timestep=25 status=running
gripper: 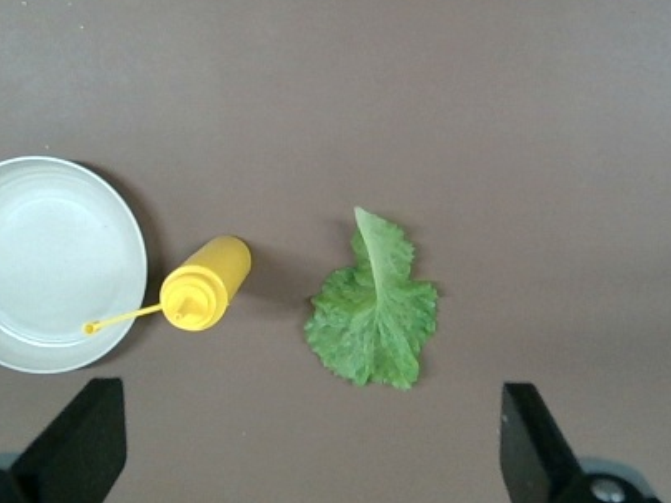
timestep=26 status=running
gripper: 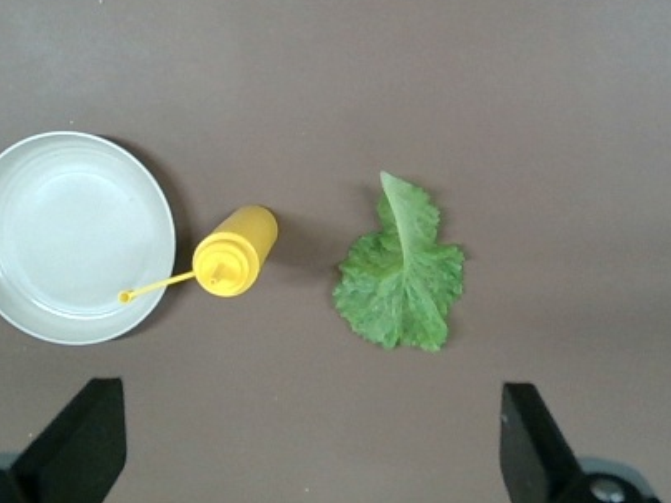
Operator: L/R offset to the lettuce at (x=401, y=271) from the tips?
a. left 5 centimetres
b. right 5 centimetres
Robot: b.
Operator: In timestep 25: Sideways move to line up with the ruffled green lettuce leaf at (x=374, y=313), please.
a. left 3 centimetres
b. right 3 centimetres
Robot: b.
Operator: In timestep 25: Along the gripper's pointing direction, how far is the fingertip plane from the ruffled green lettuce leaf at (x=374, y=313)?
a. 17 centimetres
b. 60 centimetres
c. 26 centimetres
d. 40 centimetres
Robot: d.
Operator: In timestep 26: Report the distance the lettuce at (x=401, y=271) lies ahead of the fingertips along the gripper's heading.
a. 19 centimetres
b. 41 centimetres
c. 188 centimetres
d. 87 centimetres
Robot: b.
